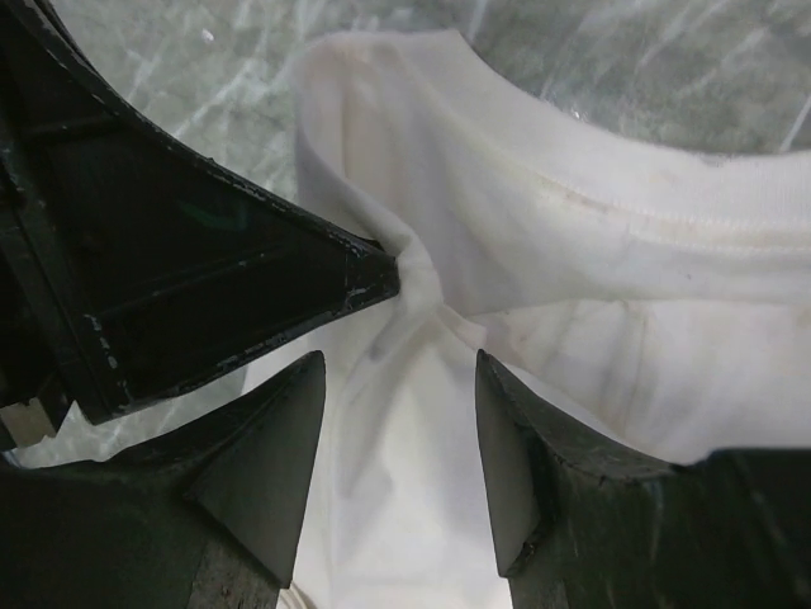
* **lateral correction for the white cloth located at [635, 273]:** 7.6 cm to the right
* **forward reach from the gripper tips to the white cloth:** 2.9 cm
